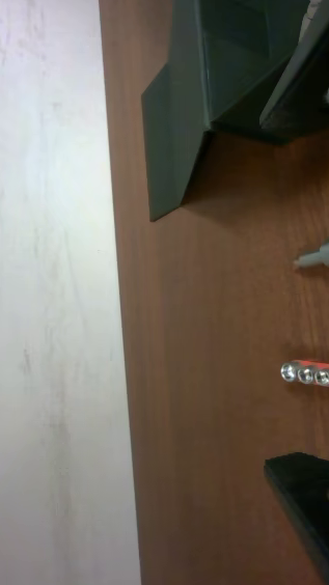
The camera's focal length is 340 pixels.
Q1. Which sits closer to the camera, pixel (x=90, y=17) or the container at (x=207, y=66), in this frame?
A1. The container at (x=207, y=66)

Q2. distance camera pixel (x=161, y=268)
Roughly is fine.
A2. 498 millimeters

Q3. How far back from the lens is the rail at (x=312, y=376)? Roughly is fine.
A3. 254 millimeters

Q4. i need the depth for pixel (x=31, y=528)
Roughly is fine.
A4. 518 millimeters

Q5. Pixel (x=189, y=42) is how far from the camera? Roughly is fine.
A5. 305 millimeters

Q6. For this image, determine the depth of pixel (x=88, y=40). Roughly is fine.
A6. 675 millimeters

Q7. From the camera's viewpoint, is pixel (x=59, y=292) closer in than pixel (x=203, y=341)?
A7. No

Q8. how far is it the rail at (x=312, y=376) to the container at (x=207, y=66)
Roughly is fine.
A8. 258 millimeters

